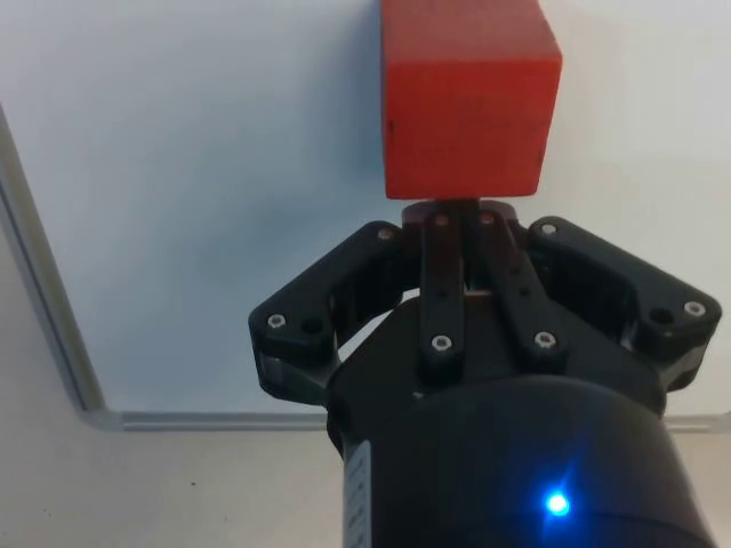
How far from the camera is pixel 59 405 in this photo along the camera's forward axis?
1.350 feet

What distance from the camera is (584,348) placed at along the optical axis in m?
0.143

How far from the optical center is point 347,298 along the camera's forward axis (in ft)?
0.584

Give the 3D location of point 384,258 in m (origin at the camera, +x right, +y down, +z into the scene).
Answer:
(0.004, -0.007, 0.184)

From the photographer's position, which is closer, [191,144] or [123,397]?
[191,144]

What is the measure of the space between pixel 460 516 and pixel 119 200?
9.35 inches

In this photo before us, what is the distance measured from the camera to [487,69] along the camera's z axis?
0.570 feet

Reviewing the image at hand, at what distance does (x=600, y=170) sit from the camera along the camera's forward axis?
28.8 cm

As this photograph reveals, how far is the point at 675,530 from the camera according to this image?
100mm

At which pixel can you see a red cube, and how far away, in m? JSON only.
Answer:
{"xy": [468, 98], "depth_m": 0.179}

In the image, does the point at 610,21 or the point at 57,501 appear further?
the point at 57,501

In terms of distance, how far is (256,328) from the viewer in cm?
15.9

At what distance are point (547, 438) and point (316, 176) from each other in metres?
0.196

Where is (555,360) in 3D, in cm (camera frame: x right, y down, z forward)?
(3.6, 1.4, 13.4)

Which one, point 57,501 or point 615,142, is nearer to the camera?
point 615,142

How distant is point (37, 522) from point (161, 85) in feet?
1.279

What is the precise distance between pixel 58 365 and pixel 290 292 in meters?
0.253

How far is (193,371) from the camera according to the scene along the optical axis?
37.7 centimetres
